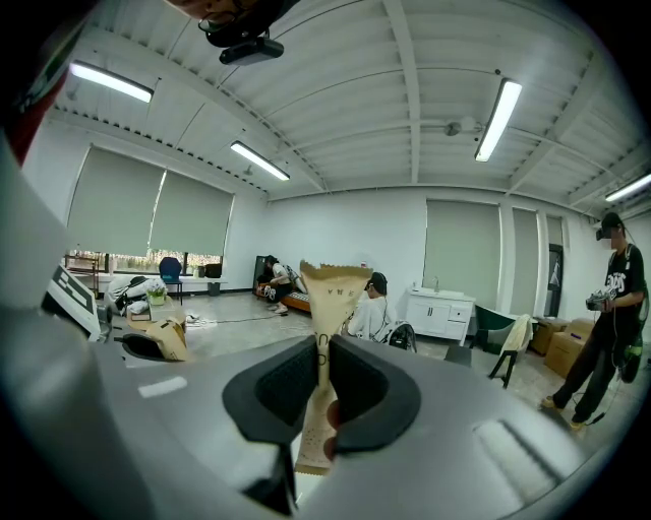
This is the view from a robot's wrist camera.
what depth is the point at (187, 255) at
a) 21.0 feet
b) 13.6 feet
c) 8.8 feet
c)

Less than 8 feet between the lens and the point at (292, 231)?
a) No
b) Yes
a)

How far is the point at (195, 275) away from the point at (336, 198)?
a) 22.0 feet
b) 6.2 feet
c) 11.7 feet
c)

